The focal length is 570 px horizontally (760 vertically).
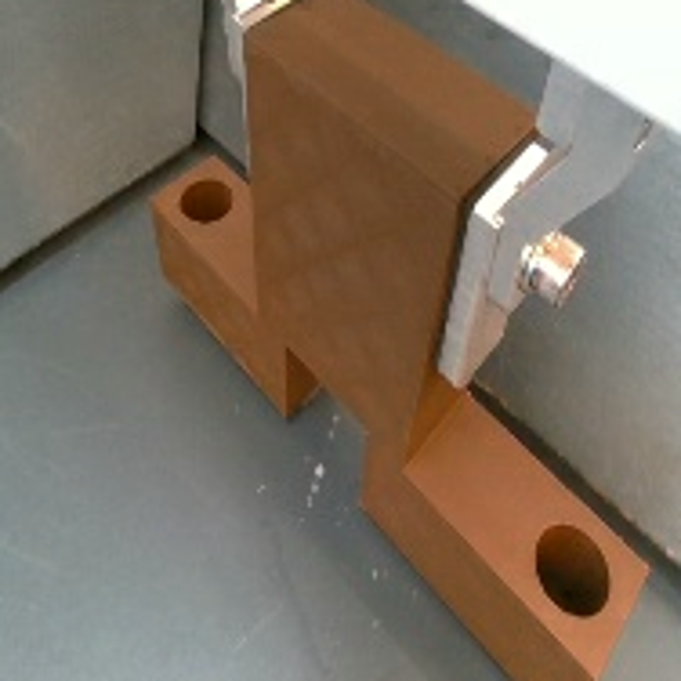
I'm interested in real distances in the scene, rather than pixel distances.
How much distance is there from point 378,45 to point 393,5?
10.6cm

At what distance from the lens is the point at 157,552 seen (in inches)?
6.97

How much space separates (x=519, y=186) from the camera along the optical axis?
0.113m

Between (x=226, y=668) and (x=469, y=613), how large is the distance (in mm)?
72

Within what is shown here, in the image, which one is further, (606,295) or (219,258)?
(219,258)

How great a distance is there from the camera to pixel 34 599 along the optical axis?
0.548ft

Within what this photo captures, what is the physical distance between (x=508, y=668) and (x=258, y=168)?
0.127 metres

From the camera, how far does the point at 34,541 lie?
17.6cm

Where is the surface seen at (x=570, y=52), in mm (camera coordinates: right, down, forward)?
(28, -27, 71)

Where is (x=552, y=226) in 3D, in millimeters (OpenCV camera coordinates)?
(39, -16, 106)

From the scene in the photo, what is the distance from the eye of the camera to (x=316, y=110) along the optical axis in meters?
0.130

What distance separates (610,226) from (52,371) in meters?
0.202

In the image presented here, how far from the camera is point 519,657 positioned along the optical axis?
0.161 meters

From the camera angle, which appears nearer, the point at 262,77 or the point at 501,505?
the point at 262,77

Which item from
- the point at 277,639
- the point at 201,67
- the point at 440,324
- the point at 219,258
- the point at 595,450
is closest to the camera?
the point at 440,324

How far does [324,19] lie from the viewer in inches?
5.64

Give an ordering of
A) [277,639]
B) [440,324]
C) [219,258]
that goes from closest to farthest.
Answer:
[440,324] → [277,639] → [219,258]

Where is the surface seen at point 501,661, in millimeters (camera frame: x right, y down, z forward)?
(46, 69, 160)

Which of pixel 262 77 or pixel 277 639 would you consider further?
pixel 277 639

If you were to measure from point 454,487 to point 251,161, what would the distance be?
92 mm

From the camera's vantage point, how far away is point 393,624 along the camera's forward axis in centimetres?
16.9

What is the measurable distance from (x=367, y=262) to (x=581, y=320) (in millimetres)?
90

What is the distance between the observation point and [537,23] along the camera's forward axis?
0.239 ft
